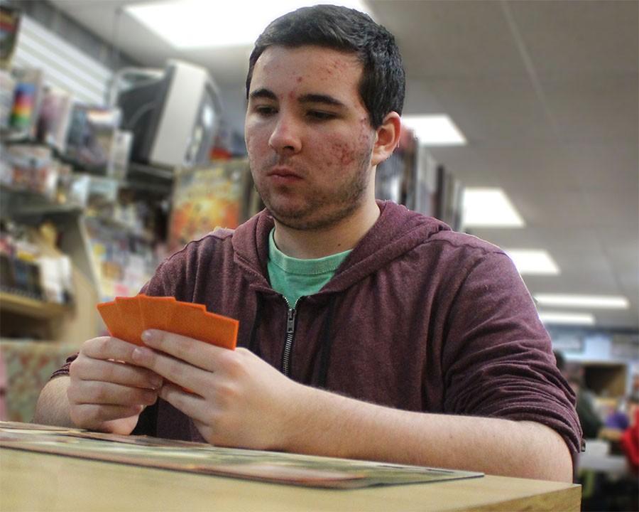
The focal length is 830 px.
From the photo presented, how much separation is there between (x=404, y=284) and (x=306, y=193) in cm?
21

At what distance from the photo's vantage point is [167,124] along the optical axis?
4234 millimetres

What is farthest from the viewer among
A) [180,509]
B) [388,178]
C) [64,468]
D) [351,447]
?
[388,178]

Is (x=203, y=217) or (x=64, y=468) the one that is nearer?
(x=64, y=468)

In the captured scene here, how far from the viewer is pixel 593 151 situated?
598 cm

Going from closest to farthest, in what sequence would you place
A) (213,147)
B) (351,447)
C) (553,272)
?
(351,447) < (213,147) < (553,272)

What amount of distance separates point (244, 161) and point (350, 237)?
5.72 ft

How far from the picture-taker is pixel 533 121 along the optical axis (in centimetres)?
552

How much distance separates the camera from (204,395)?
2.66 ft

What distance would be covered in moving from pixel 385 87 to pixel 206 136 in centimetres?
318

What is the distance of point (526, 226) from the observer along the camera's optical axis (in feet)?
27.6

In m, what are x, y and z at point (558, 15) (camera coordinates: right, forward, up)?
(1.14, 3.96, 1.15)

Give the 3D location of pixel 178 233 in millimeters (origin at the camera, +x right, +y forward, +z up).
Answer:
(-571, 3359, 91)

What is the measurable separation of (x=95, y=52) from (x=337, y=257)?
398 centimetres

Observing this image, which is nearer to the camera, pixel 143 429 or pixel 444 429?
pixel 444 429

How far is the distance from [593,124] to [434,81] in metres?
1.20

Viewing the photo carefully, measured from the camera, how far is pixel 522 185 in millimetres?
7016

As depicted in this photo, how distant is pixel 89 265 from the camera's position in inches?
146

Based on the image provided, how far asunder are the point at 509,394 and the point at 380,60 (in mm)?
613

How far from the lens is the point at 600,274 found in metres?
10.4

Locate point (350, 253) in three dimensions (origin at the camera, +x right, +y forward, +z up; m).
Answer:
(0.05, 1.35, 0.00)

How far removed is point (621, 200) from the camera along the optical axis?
712 centimetres

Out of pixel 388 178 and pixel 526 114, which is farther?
pixel 526 114
